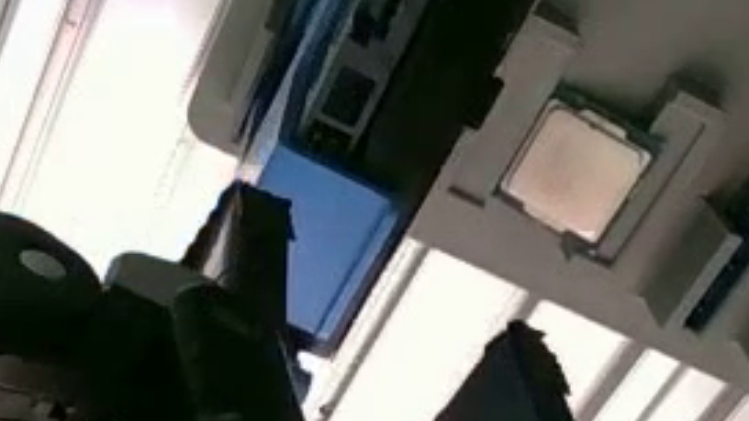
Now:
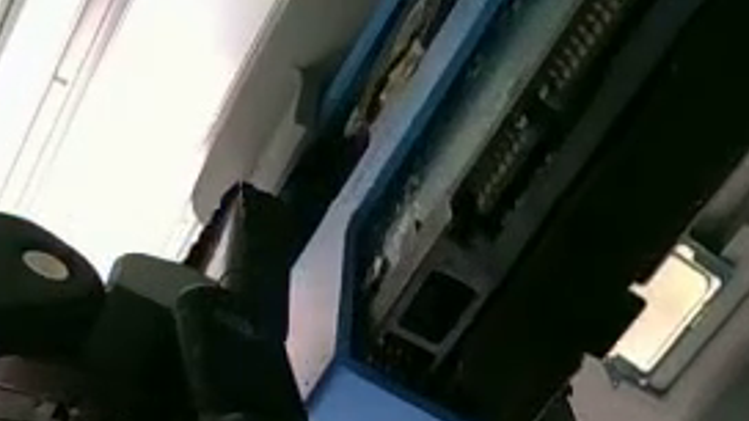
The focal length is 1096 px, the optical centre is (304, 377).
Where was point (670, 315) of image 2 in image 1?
[609, 189]
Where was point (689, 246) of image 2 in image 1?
[618, 123]
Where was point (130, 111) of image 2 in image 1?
[130, 44]
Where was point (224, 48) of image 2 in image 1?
out of view
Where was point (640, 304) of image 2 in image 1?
[494, 82]
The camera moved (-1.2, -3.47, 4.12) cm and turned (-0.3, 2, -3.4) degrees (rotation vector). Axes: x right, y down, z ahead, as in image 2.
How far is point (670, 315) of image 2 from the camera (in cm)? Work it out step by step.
Match in image 1: (609, 189)
Lens distortion: small
With the camera's turn undone = (609, 189) rotated by (0.3, -2, 3.4) degrees = (579, 202)
Parallax in y = 202 - 315 = -113 px
Pixels from centre = 202 - 377 = -175 px
Depth = (focal length * move down - pixels from centre * move ahead) / parallax = (1096 * (-3.47) - (-175) * 4.12) / (-113) = (-3803.12 - (-721)) / (-113) = -3082.12 / (-113) = 27.3 cm
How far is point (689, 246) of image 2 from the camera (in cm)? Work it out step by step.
Match in image 1: (618, 123)
Lens distortion: small
With the camera's turn undone = (618, 123) rotated by (0.3, -2, 3.4) degrees = (592, 137)
Parallax in y = 137 - 246 = -109 px
Pixels from centre = 137 - 377 = -240 px
Depth = (focal length * move down - pixels from centre * move ahead) / parallax = (1096 * (-3.47) - (-240) * 4.12) / (-109) = (-3803.12 - (-988.8)) / (-109) = -2814.32 / (-109) = 25.8 cm
